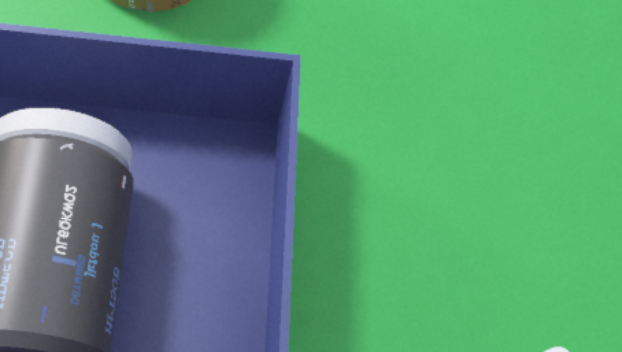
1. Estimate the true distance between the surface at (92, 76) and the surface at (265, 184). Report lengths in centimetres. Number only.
11.9
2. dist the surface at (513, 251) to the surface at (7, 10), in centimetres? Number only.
35.3
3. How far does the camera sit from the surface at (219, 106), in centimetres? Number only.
48.5
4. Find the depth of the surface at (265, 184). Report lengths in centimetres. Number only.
48.5
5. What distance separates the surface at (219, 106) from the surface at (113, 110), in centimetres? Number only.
6.7
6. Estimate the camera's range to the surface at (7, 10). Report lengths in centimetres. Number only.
51.2
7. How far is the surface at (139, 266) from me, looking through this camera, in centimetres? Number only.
45.1
